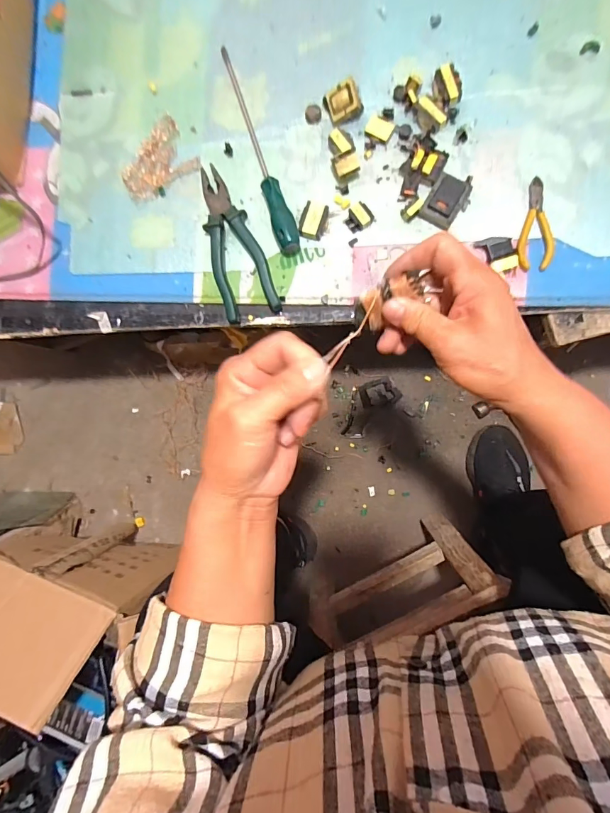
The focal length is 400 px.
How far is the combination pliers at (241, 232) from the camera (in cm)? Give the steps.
Opposite edges: (201, 168), (279, 313)
Real size across the line of sight: about 21.0 cm
Size in the image = sqrt((279 - 201)^2 + (313 - 168)^2) = 165 px
Depth = focal length * real size / size in the image = 400 * 21.0 / 165 = 50.9 cm
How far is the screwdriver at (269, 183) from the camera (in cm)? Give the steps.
Opposite edges: (225, 47), (286, 256)
Real size across the line of sight: about 27.5 cm
Size in the image = sqrt((286 - 225)^2 + (256 - 47)^2) = 218 px
Depth = focal length * real size / size in the image = 400 * 27.5 / 218 = 50.5 cm
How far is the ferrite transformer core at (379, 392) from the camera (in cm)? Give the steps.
Opposite edges: (360, 402), (401, 392)
Real size across the line of sight: about 8.0 cm
Size in the image = sqrt((401 - 360)^2 + (402 - 392)^2) = 42 px
Depth = focal length * real size / size in the image = 400 * 8.0 / 42 = 76.2 cm
